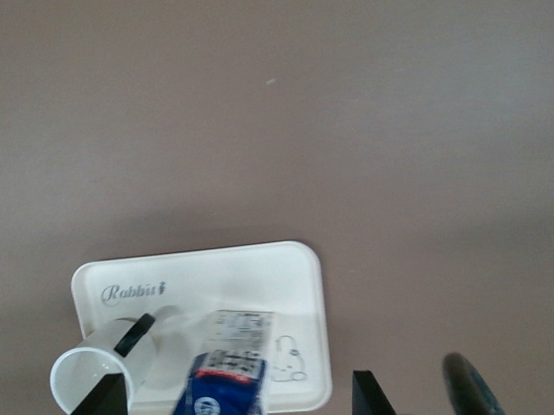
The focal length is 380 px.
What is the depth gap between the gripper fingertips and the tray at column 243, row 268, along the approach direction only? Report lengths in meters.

0.296 m from the fingertips.

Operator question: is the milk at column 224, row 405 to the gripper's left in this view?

Yep.

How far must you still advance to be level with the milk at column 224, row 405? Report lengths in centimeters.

About 12.0 cm, forward only.

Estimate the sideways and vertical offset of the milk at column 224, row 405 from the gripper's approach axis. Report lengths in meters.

You'd move 0.019 m to the left and 0.083 m down.

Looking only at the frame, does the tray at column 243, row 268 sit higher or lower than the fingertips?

The tray at column 243, row 268 is higher in the frame.

